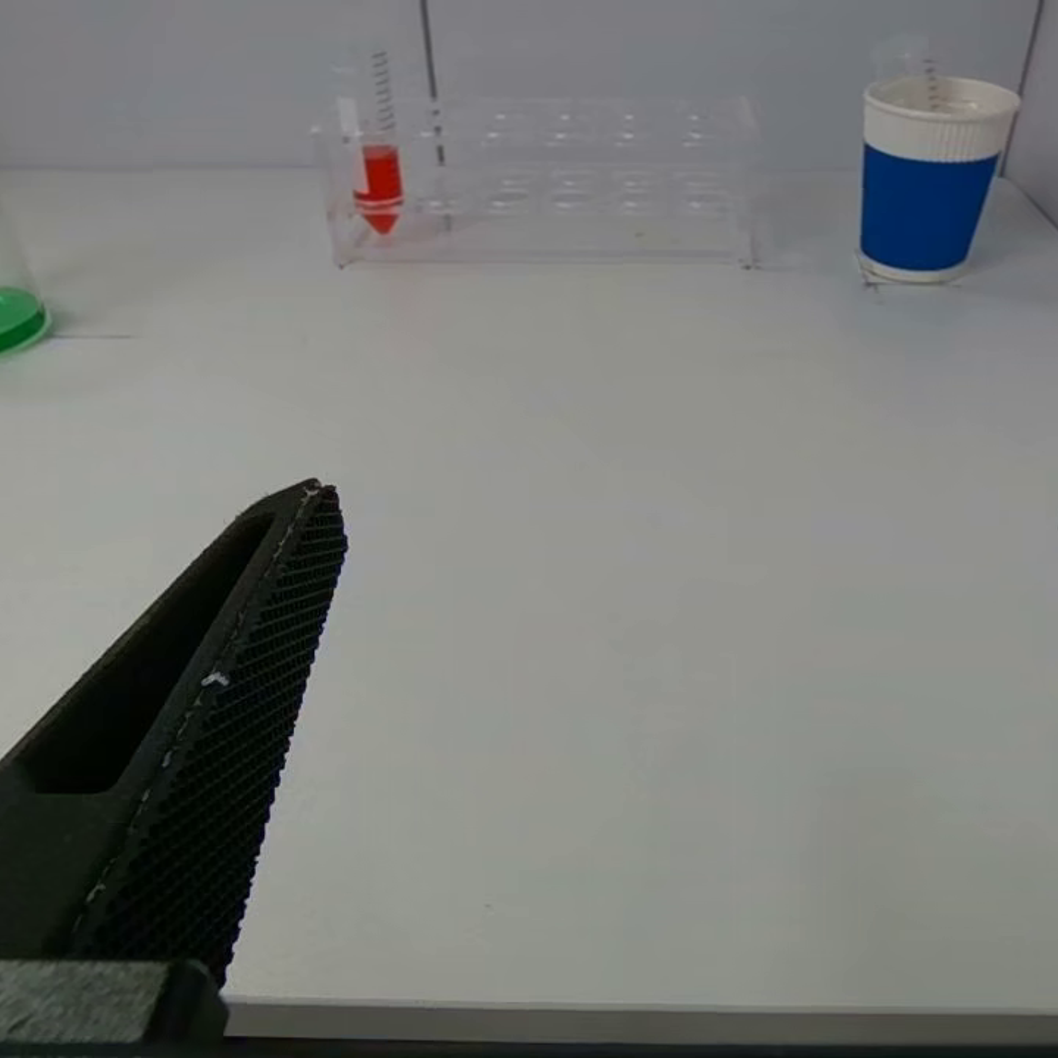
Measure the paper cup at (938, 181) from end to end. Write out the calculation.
Actual span ≈ 11.0 cm
Edges: (935, 281), (943, 77)
Span in the image = √((943 − 935)² + (281 − 77)²) = 204 px
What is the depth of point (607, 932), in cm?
22.5
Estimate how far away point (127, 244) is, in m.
0.566
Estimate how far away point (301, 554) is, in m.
0.112
